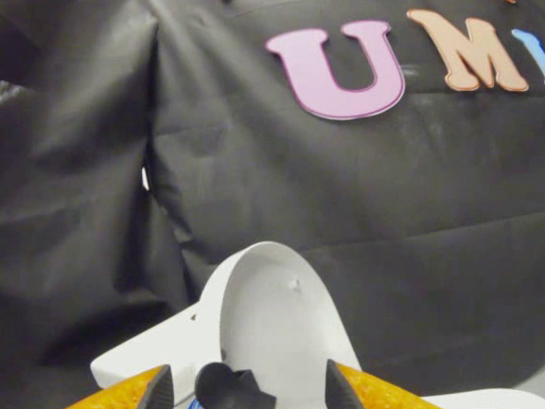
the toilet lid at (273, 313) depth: 38 centimeters
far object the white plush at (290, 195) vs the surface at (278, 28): Not in the image
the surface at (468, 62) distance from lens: 59 centimeters
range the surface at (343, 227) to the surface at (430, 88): 44 centimeters
